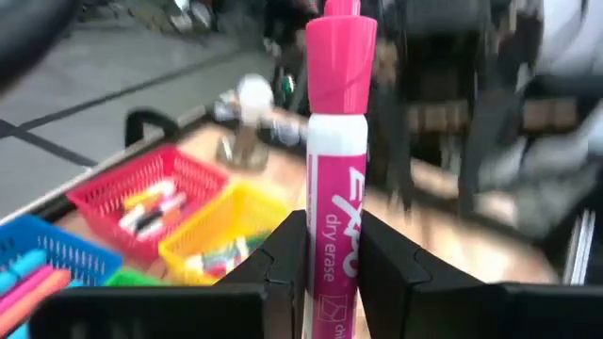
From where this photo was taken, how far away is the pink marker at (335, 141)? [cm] Roughly 7.7 centimeters from the viewpoint.
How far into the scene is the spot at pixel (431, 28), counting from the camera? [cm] Maybe 18.5 centimeters.
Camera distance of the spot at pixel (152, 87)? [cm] Roughly 266.0 centimeters from the viewpoint.
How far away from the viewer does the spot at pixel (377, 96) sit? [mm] Somewhere near 218 millimeters.
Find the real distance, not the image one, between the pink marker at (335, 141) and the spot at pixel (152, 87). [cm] approx 300.0 centimeters
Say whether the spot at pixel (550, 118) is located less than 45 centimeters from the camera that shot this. yes
